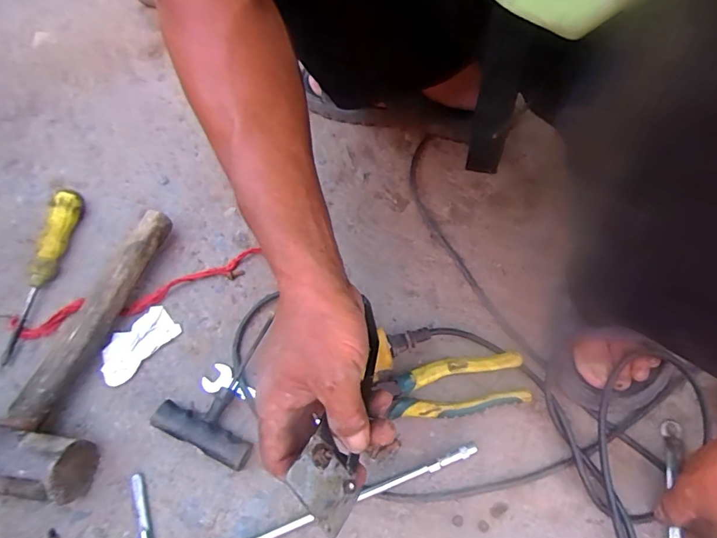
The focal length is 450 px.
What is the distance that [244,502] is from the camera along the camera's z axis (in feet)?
1.315

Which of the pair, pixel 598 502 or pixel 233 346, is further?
pixel 233 346

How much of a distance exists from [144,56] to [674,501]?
0.839 m

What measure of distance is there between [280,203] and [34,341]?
0.355m

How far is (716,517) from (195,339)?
469mm

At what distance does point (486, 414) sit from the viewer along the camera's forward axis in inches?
16.70

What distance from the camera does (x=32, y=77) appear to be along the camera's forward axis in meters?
0.692

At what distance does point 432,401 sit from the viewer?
1.366 feet

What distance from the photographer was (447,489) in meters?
0.396

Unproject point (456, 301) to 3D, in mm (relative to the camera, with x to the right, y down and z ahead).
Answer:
(109, 36, 483)

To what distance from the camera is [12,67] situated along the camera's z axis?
70.0 cm

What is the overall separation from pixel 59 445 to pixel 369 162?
434mm

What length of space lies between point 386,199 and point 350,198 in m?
0.043

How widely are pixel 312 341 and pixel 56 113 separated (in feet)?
1.960

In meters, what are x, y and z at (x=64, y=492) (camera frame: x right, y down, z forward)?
(-0.240, 0.184, 0.382)

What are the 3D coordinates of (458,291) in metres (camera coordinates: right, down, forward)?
(0.112, 0.024, 0.487)

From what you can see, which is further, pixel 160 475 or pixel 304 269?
pixel 160 475

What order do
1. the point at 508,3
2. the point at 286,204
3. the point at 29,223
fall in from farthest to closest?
the point at 29,223 → the point at 286,204 → the point at 508,3

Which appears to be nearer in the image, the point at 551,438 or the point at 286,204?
the point at 286,204

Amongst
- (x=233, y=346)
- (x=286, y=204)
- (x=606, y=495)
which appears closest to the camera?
(x=286, y=204)

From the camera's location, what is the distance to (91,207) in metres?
0.564

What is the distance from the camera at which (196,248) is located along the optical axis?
527 mm

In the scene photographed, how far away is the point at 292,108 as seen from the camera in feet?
1.081
